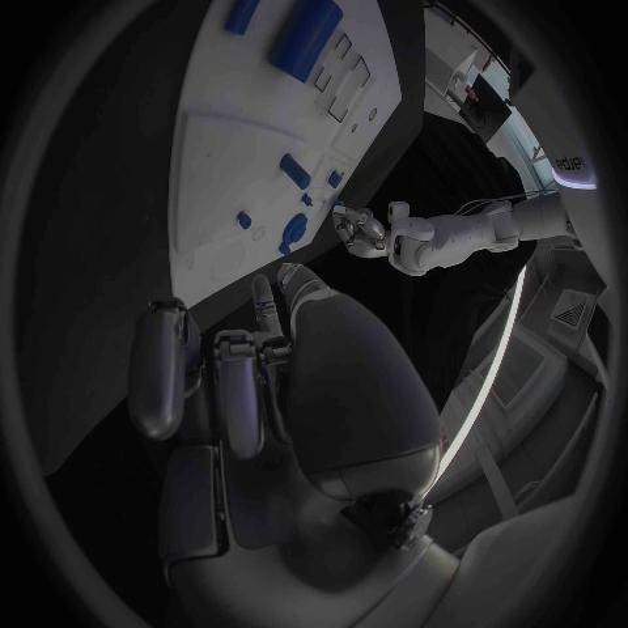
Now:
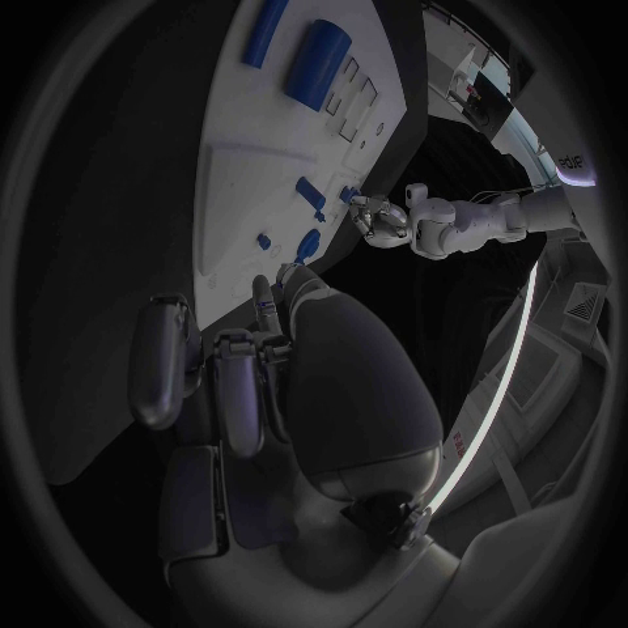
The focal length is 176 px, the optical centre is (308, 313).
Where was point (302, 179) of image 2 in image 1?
[288, 157]
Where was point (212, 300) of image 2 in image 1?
[190, 281]
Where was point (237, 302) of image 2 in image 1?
[217, 286]
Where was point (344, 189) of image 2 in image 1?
[334, 173]
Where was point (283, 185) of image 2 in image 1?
[266, 161]
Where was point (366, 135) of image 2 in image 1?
[358, 118]
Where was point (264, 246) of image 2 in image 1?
[245, 225]
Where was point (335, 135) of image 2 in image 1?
[325, 114]
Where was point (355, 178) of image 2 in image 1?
[345, 164]
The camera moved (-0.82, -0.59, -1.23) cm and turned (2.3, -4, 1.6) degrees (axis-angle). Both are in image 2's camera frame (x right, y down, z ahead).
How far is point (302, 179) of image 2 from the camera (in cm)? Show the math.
Match in image 1: (288, 157)
Lens distortion: too large to triangulate
Depth ≈ 18.3 cm
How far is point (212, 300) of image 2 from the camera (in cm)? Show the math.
Match in image 1: (190, 281)
Lens distortion: too large to triangulate
Depth ≈ 22.6 cm
